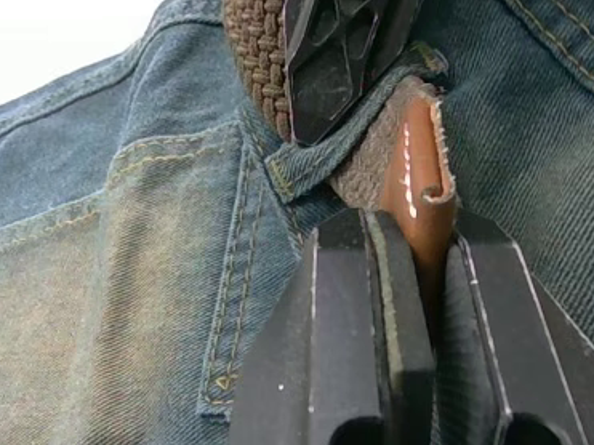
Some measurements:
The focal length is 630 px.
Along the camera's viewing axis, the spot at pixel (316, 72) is 15 centimeters out.
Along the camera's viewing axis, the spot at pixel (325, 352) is 6 centimeters out.
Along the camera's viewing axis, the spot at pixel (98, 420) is 17 centimeters out.
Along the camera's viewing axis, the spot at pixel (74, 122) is 27 centimeters out.
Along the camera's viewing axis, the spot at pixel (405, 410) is 6 centimeters out.
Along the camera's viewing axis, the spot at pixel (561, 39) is 14 centimeters out.
